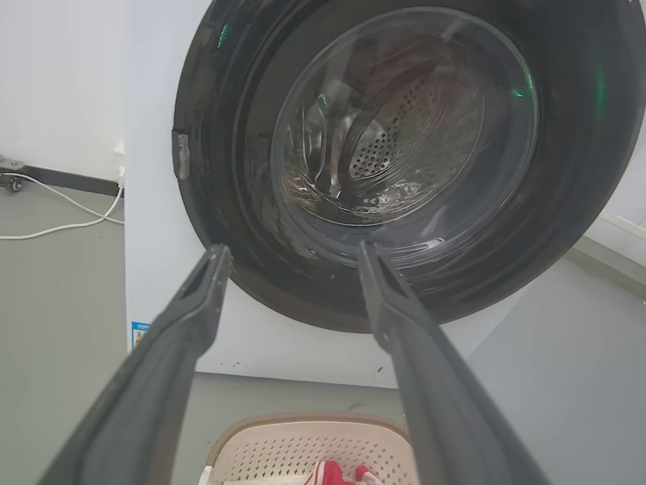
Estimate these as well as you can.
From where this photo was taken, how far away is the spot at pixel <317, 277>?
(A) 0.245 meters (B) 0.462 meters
B
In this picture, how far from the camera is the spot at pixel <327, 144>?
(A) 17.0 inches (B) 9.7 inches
A
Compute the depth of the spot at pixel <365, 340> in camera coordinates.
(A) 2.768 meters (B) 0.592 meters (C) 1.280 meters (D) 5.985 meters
B
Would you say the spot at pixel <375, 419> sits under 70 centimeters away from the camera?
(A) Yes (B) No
A
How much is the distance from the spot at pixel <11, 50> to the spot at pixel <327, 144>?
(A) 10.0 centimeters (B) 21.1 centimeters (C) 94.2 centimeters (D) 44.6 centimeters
C
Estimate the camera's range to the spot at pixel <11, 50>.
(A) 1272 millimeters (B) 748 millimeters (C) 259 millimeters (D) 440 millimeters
B
